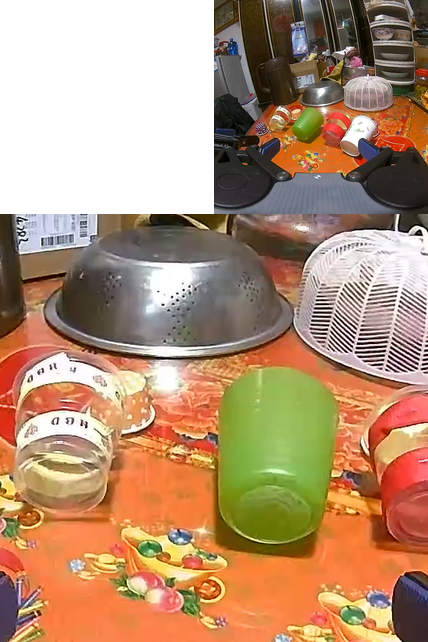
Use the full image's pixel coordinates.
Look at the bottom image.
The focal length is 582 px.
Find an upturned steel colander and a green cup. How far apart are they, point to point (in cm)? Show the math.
Upturned steel colander: at (169, 293), depth ≈ 49.3 cm
Green cup: at (276, 453), depth ≈ 28.6 cm
Gap in the image plane ≈ 15.0 cm
Depth gap = 49.3 - 28.6 = 20.7 cm
Total distance = √(gap in the image plane² + depth gap²) = √(15.0² + 20.7²) = 25.6 cm
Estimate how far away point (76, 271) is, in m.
0.529
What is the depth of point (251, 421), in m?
0.303
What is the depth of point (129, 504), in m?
0.335
